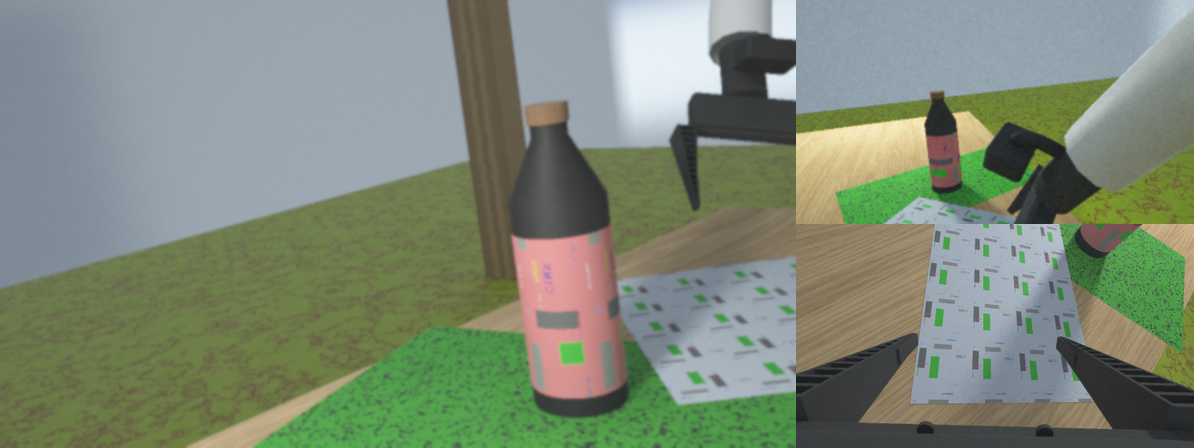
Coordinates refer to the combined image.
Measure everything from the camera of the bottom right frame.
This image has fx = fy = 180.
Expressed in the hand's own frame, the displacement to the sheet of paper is 1.0 centimetres right, 0.4 centimetres up and 9.0 centimetres forward.
